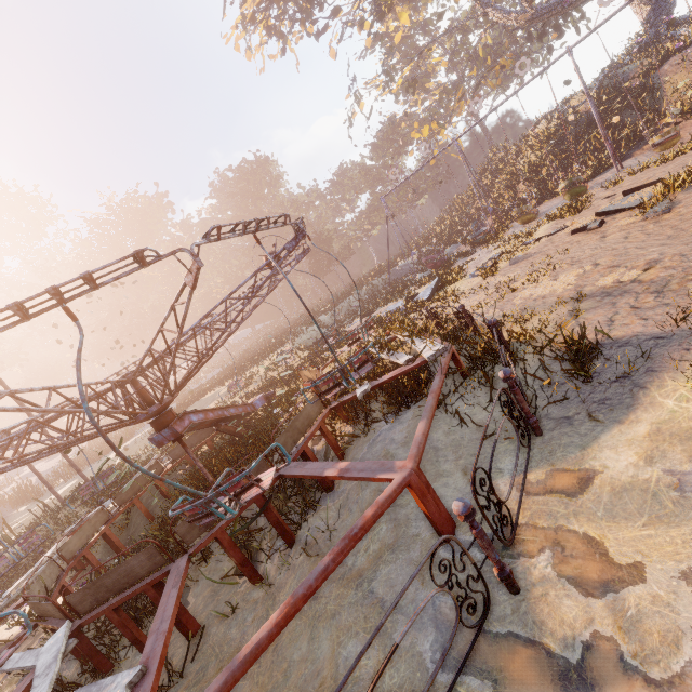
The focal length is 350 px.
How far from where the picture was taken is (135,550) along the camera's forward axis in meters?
8.56

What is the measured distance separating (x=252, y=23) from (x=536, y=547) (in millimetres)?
33262

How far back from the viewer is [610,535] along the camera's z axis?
2.89 meters

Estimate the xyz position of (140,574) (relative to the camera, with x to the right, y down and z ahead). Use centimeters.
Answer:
(-284, 315, 477)

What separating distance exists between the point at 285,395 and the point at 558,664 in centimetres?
1038

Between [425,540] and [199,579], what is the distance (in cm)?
483

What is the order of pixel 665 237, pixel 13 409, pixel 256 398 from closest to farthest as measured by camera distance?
pixel 13 409, pixel 665 237, pixel 256 398

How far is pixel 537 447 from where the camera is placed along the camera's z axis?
4180 millimetres

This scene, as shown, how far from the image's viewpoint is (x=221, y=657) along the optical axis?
4.53 meters

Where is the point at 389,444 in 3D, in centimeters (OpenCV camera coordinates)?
(74, 167, 583)

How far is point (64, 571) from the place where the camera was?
7301 millimetres

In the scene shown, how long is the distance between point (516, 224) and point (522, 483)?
22.0 m

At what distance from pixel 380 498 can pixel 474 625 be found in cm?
121

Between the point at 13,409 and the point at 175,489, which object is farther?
the point at 175,489

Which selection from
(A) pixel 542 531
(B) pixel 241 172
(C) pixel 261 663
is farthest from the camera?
(B) pixel 241 172

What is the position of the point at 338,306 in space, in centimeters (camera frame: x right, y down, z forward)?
(-60, -336, 2945)

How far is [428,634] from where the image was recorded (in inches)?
119

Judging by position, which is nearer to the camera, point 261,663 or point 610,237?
point 261,663

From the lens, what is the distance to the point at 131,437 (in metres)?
29.5

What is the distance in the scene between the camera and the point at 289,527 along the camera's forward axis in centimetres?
589

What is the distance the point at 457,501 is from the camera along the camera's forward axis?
108 inches

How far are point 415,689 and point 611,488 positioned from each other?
7.89ft
